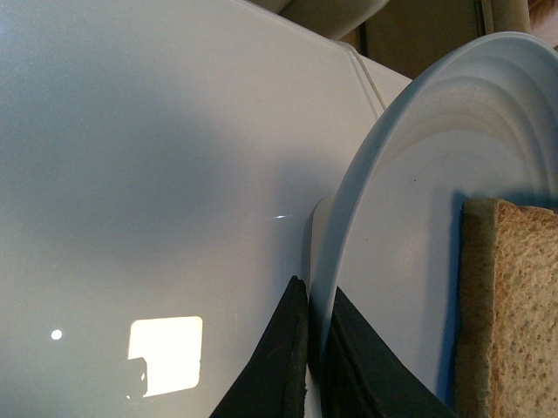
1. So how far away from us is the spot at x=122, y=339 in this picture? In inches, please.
12.9 inches
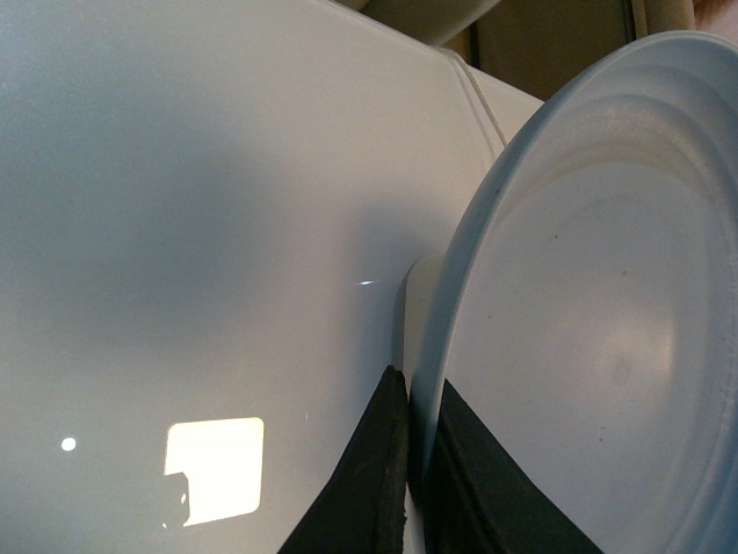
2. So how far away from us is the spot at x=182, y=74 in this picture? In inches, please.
15.0 inches
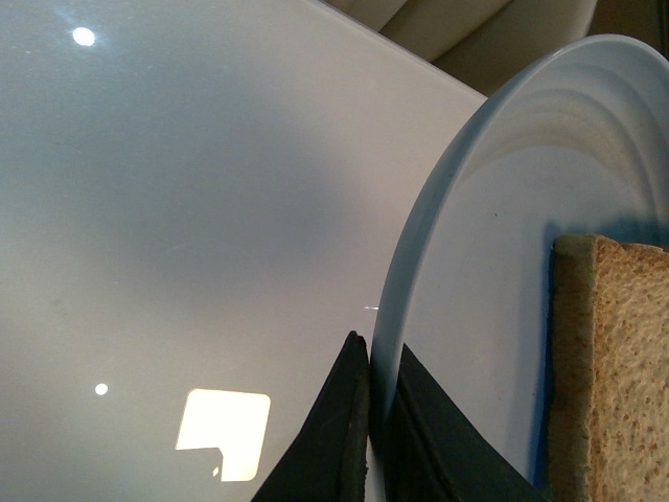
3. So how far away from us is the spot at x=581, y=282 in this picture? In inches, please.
5.6 inches
